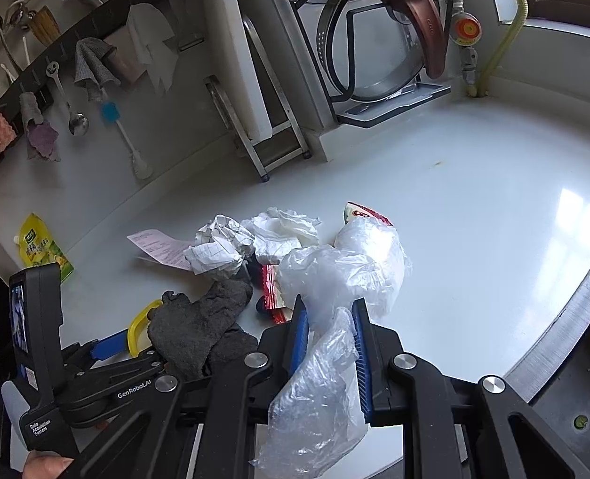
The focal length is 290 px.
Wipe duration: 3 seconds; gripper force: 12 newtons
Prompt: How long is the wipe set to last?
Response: The wipe is set to last 3 seconds.

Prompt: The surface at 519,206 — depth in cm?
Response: 20.1 centimetres

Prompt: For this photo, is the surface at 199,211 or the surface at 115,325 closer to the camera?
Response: the surface at 115,325

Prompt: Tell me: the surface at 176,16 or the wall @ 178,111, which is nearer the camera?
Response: the surface at 176,16

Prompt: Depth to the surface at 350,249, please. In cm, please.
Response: 13.4 centimetres

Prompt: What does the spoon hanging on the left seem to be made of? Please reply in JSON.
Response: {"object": "hanging spoon", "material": "metal"}

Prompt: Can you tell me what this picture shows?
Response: A gripper holds a crumpled clear plastic bag over a shiny white counter with crumpled paper, a dark cloth and hanging utensils nearby.

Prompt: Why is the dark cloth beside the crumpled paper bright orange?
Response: It isn't orange; it's dark grey.

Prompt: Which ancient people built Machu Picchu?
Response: The Inca

